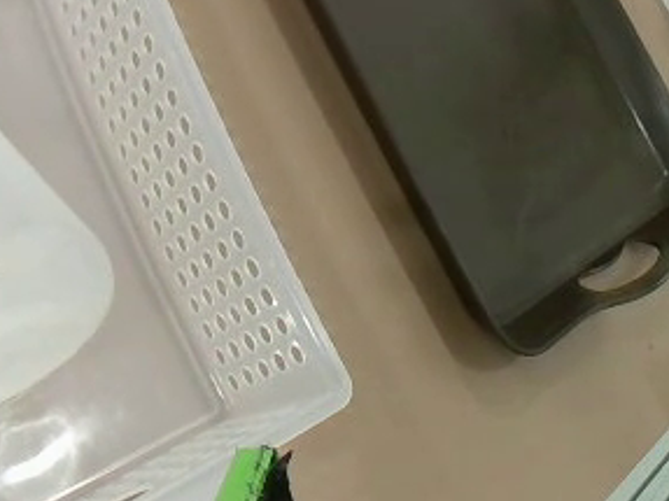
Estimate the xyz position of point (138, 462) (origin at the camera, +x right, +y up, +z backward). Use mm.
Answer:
(-80, -84, -327)

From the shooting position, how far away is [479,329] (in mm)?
452

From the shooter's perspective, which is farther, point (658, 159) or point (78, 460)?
point (658, 159)

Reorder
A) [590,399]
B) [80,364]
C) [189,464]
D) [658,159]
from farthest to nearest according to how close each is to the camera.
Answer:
[658,159] > [590,399] > [80,364] > [189,464]

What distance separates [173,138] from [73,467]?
133 mm

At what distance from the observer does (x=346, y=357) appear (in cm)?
40.0

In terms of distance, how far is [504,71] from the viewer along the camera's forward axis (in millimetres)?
533

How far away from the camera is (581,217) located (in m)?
0.534

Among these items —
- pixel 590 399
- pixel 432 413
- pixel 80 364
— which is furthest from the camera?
pixel 590 399

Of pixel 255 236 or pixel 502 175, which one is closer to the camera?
pixel 255 236

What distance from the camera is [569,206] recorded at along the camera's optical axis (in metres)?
0.531

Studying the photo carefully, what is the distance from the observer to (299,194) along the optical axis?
1.358 ft

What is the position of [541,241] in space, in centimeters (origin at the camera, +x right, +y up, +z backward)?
(12.6, 0.5, -50.5)

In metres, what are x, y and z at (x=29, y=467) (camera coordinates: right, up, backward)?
(-0.119, -0.082, -0.304)

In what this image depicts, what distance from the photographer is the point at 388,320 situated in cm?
42.0

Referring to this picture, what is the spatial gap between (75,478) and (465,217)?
26.0 cm

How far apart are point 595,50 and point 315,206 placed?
0.303m

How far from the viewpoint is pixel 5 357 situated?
0.259 metres

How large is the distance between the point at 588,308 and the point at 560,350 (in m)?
0.031

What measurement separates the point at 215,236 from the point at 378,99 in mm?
173

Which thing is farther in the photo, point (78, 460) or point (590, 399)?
point (590, 399)

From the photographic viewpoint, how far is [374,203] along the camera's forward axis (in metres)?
0.439

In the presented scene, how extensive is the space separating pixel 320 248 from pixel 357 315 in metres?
0.037
